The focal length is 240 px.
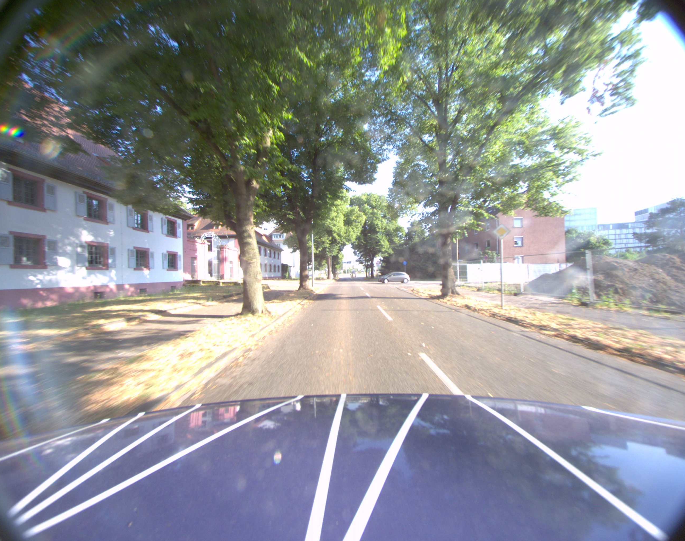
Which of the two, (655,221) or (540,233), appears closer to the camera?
(540,233)

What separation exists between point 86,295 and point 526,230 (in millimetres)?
46452

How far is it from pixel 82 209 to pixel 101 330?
12877 millimetres

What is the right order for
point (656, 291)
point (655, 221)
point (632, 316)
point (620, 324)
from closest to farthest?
point (620, 324)
point (632, 316)
point (656, 291)
point (655, 221)

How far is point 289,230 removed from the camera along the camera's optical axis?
1837 centimetres

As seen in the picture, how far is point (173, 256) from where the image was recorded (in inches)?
862

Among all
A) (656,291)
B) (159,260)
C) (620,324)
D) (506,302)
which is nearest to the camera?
(620,324)

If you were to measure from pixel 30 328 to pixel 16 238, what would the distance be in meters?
8.74

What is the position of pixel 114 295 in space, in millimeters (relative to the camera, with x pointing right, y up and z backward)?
(-14965, -1685, -15962)

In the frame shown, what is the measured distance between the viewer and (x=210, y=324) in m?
7.45

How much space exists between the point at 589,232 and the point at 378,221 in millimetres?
46124

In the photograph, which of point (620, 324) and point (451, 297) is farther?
point (451, 297)

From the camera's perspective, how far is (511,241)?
34.3m

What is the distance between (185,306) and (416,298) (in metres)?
11.5

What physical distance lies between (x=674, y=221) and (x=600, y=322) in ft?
257

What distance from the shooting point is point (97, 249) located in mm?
15402

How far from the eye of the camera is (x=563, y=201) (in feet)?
37.6

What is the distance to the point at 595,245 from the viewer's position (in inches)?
1906

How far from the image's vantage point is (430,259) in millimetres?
39177

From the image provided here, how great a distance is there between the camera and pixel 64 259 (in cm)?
1327

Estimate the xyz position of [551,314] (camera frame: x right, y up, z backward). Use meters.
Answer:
(7.04, -1.48, -8.08)

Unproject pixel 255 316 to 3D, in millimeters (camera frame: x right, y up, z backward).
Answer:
(-2654, -1397, -7415)

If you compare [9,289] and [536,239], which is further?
[536,239]
